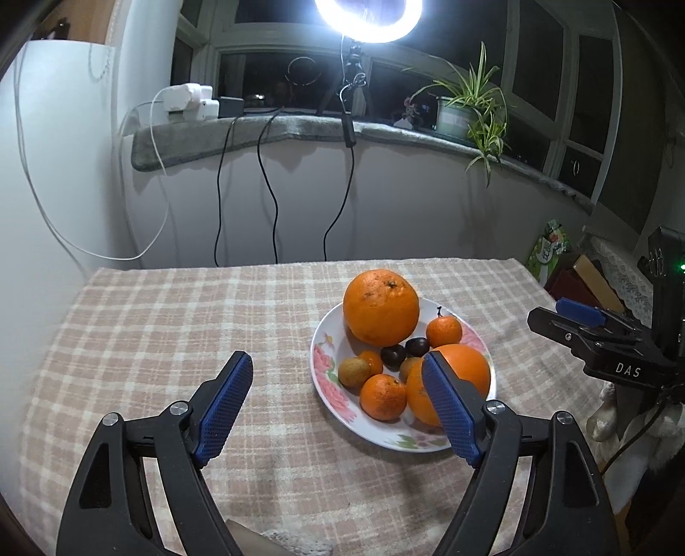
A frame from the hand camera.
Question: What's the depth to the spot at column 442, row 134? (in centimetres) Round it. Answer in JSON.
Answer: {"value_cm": 54}

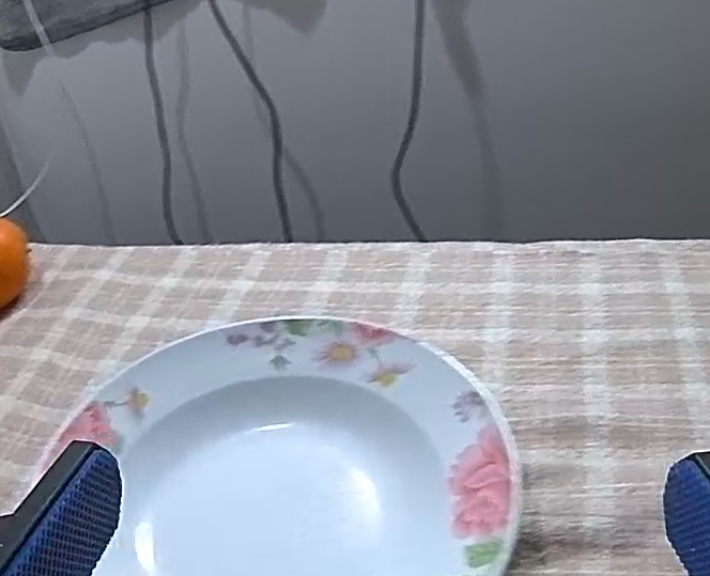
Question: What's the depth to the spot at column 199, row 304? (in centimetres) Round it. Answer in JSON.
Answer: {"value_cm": 37}

